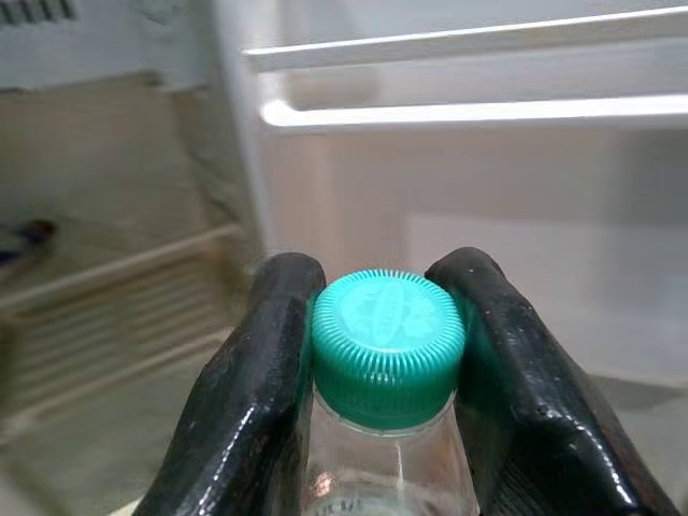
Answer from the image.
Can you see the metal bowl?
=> nope
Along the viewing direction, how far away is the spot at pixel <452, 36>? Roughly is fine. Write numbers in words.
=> twenty-six centimetres
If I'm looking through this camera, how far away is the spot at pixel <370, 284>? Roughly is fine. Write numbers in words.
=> nine centimetres
